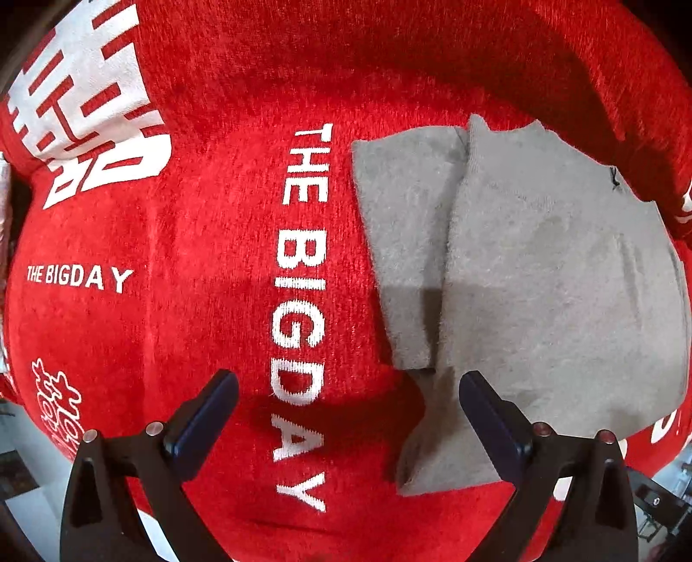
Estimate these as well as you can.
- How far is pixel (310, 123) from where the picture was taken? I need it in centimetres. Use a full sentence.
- The z-distance from the camera to pixel (310, 123) is 20.4 cm.
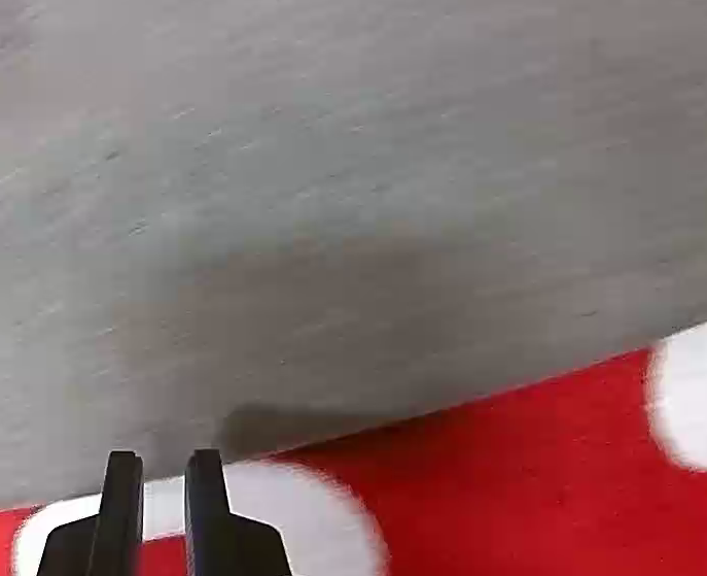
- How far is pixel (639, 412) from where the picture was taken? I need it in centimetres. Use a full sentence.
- The z-distance from the camera to pixel (639, 412) is 15.3 cm.
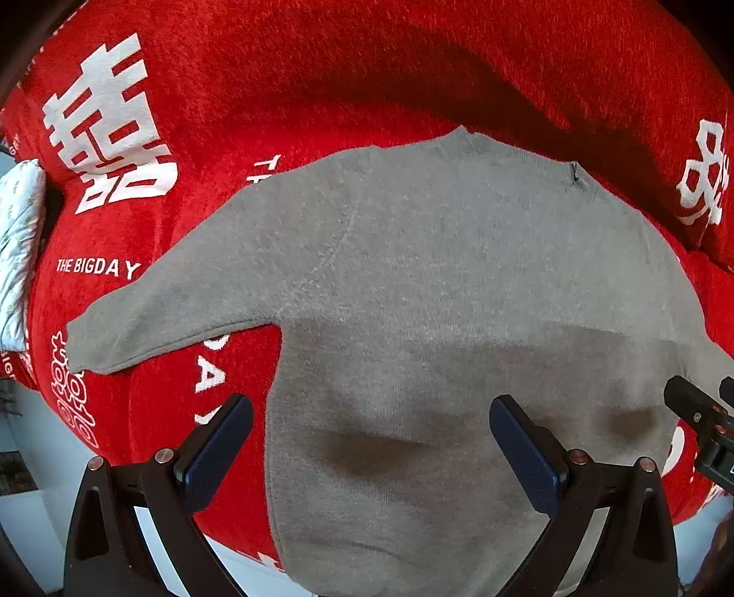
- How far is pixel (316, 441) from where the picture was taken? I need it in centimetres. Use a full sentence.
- The z-distance from the camera to pixel (316, 441) is 18.8 cm.
